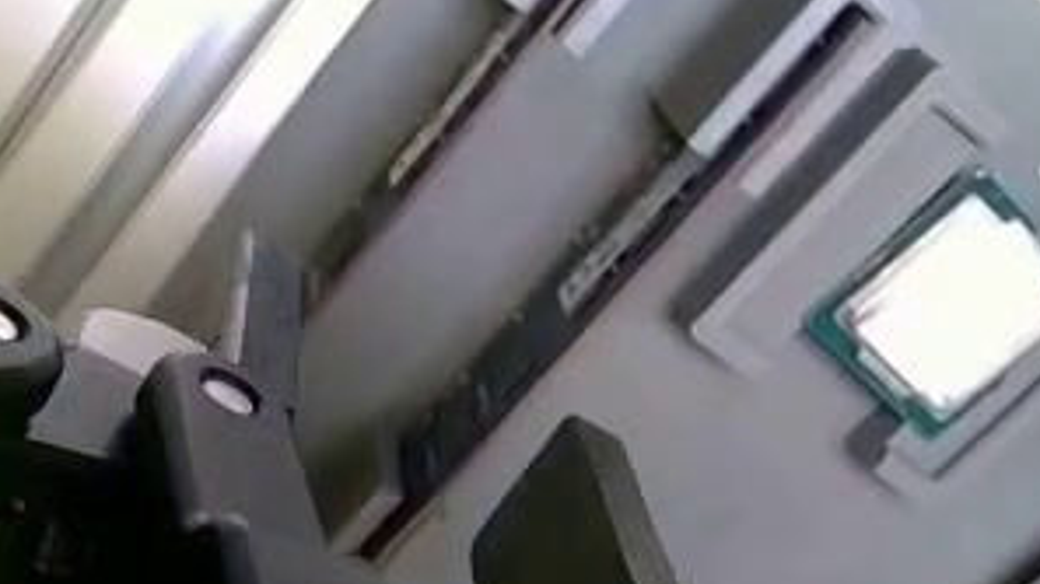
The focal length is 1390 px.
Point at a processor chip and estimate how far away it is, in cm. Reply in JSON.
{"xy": [964, 292], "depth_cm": 23.1}
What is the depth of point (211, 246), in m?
0.239
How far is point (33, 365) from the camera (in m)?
0.104
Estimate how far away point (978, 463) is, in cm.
25.1
